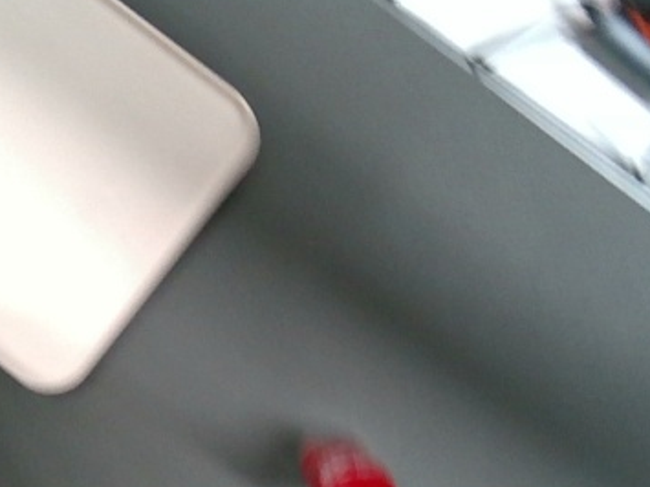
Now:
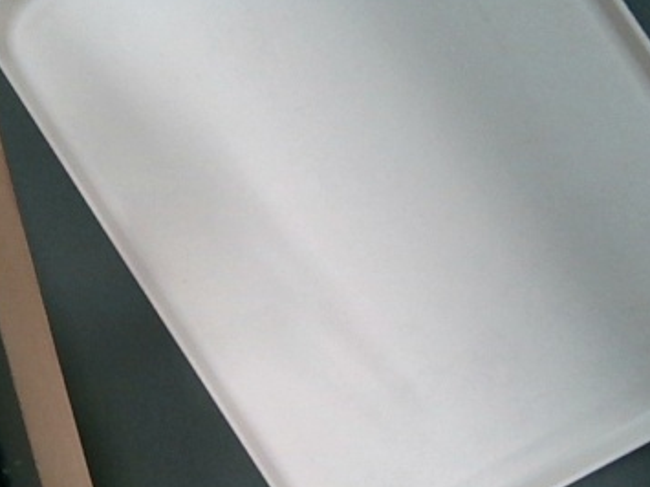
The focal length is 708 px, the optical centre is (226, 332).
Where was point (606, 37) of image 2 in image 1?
out of view
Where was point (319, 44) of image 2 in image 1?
out of view
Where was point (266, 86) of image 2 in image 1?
out of view
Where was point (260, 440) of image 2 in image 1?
out of view
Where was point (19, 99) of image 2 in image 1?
out of view
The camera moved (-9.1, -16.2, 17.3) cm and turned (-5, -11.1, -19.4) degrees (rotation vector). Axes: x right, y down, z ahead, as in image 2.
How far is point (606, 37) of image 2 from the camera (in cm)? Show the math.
Match in image 1: out of view, so can't triangulate
Estimated depth ≈ 33.8 cm
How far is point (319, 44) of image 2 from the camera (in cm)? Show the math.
Match in image 1: out of view, so can't triangulate
Estimated depth ≈ 36.4 cm
